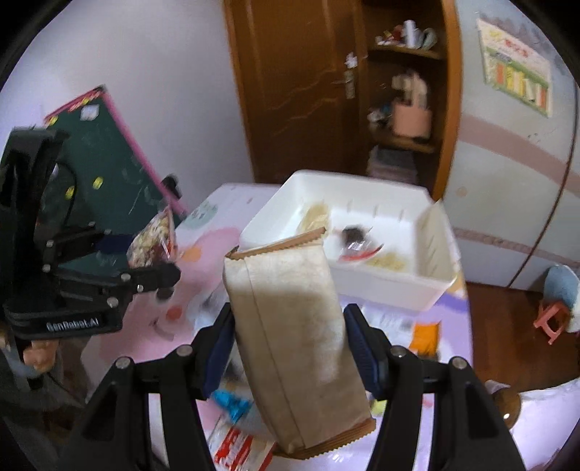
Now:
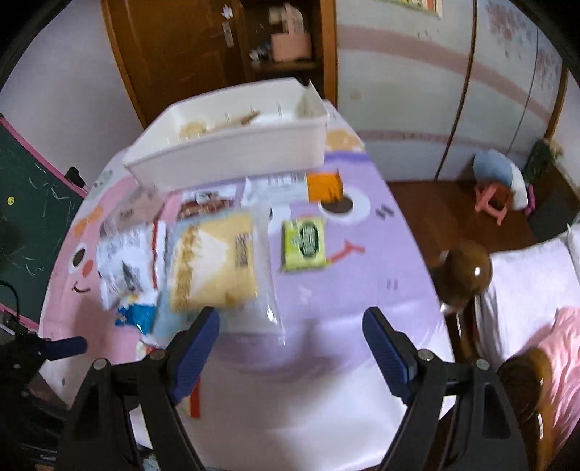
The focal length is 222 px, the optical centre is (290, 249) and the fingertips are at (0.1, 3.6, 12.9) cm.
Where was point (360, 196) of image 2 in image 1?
[448, 352]
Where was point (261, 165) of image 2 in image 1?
[379, 298]
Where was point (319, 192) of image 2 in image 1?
[419, 344]
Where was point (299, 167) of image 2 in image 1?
[410, 308]
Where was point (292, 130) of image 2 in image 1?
[420, 286]
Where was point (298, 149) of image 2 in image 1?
[416, 297]
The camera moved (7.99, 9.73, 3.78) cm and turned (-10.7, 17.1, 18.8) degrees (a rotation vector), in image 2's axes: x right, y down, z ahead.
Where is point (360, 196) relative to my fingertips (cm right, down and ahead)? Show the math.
Match in image 1: (448, 352)
Lens distortion: too large to triangulate
Depth by eye ~ 26.9 cm
Right of the camera ~ 8.9 cm
Down from the camera ~ -6.8 cm
Offset = (right, down, depth) - fingertips = (8.9, -6.8, 26.9) - (0.1, 3.6, 12.9) = (8.8, -10.4, 14.0) cm
Between the fingers? no
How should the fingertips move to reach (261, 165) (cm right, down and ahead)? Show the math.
Match in image 1: (379, 298)
Lens distortion: too large to triangulate
Depth by eye ~ 28.4 cm
Right of the camera ~ -3.9 cm
Down from the camera ~ -11.4 cm
Offset = (right, down, depth) - fingertips = (-3.9, -11.4, 28.4) - (0.1, 3.6, 12.9) = (-4.0, -15.0, 15.5) cm
Between the fingers? no
